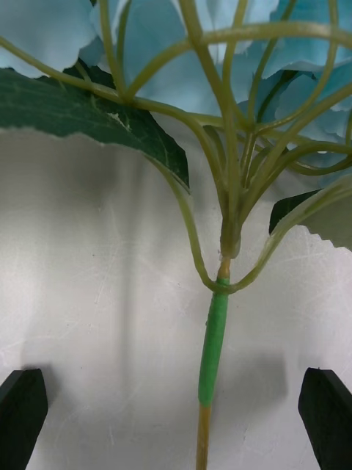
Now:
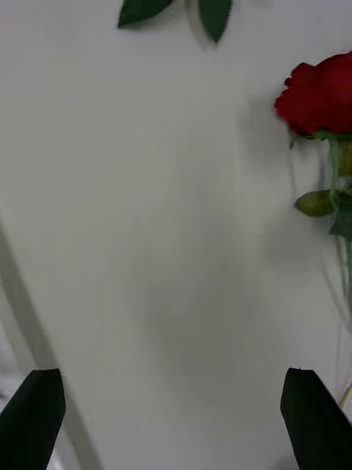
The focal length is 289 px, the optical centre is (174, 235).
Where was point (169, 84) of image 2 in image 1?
out of view
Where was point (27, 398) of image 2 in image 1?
on the gripper
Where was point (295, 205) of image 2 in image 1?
out of view
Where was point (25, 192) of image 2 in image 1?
out of view
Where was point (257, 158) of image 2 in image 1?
out of view
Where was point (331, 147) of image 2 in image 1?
out of view
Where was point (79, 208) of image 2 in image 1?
out of view
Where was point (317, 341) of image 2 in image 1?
out of view
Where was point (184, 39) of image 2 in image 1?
out of view
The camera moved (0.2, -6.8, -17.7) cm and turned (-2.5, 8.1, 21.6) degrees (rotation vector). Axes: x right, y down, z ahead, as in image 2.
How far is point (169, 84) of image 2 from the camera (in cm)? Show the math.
Same point in image 1: out of view, so can't triangulate
Estimated depth ≈ 26.2 cm
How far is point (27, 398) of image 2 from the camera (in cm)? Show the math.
Same point in image 1: it moves with the camera, so can't triangulate
Estimated depth ≈ 9.0 cm
